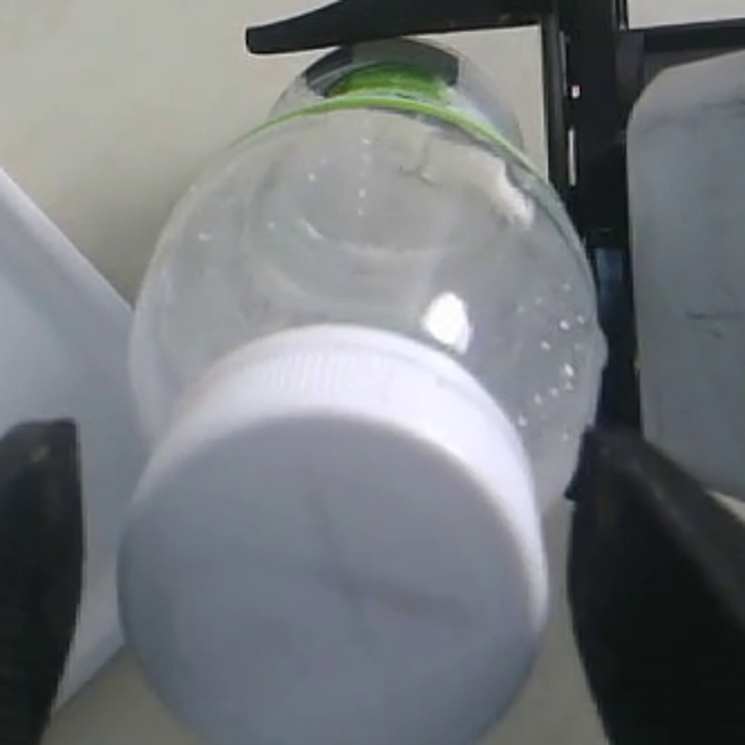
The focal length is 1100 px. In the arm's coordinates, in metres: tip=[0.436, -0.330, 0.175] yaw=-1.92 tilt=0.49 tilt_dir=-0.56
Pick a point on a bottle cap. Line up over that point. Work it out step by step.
Bottle cap: at (332, 593)
Going straight down, the gripper lands at: (342, 507)
Offset right in the picture ≈ -0.004 m
Offset up in the picture ≈ -0.004 m
Picture right, in the arm's axes = (cos(yaw), sin(yaw)) = (cos(-1.92), sin(-1.92)) = (-0.342, -0.940)
Picture up, in the arm's axes = (-sin(yaw), cos(yaw)) = (0.940, -0.342)
Move = offset right × picture right + offset up × picture up = -0.004 × (-0.342, -0.940) + (-0.004) × (0.940, -0.342) = (-0.002, 0.005) m
New position = tip + move = (0.436, -0.330) + (-0.002, 0.005) = (0.434, -0.325) m
Length of the move = √((-0.002)² + 0.005²) = 0.005 m
Lined up before moving (within 0.02 m)? 0.005 < 0.02, so yes
